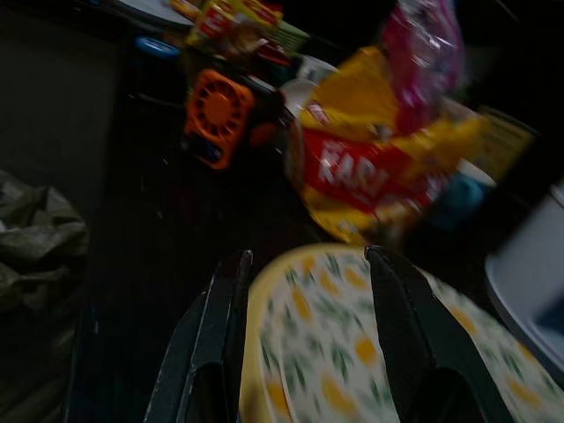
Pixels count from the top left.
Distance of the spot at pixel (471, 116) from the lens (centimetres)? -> 33.6 cm
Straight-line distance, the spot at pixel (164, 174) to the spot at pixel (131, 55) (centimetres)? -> 35.0 cm
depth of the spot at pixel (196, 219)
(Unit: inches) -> 10.7 in
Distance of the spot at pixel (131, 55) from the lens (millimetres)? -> 562 mm
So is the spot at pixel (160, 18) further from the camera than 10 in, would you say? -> Yes
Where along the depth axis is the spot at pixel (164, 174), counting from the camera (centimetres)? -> 31.3 cm
